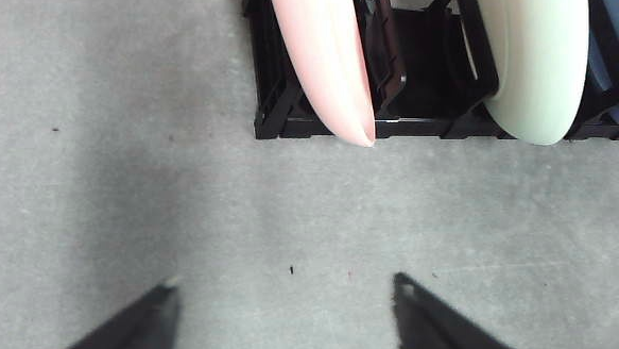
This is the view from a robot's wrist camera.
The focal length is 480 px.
> Estimate the sideways and vertical offset of the pink plate seen at <316, 25> from the gripper's line of sight. Answer in cm. A rough figure will do. Answer in JSON. Use signs: + is right and up.
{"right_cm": 1, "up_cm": 6}
> Robot self-check: advance 30 centimetres in gripper direction; still short of the pink plate seen at <316, 25>? Answer in JSON.
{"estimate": false}
